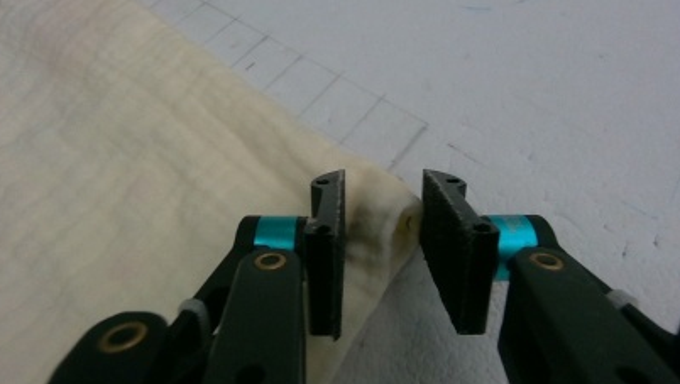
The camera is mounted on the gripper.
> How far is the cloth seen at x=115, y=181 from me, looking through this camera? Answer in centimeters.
Measured from the camera, the cloth seen at x=115, y=181 is 12.6 cm away.
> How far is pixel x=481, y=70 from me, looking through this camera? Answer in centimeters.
Measured from the camera, pixel x=481, y=70 is 13.8 cm away.
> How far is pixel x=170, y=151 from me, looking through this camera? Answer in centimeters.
Measured from the camera, pixel x=170, y=151 is 13.1 cm away.
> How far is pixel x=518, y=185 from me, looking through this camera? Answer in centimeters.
Measured from the camera, pixel x=518, y=185 is 11.6 cm away.
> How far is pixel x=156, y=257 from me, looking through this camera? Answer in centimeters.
Measured from the camera, pixel x=156, y=257 is 11.3 cm away.
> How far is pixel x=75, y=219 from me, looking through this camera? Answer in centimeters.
Measured from the camera, pixel x=75, y=219 is 12.1 cm away.
